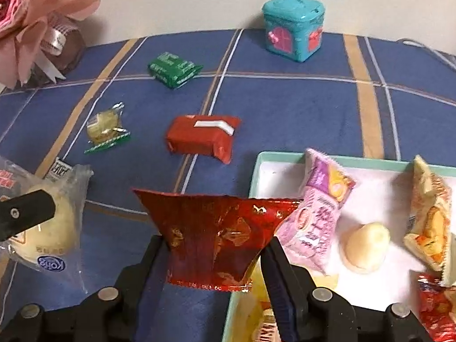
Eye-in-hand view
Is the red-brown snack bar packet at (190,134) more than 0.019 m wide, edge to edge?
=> Yes.
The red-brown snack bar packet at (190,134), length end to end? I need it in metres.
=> About 0.075 m.
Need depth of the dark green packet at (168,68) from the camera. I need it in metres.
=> About 0.385 m.
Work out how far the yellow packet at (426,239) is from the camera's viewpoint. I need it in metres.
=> About 0.172 m.
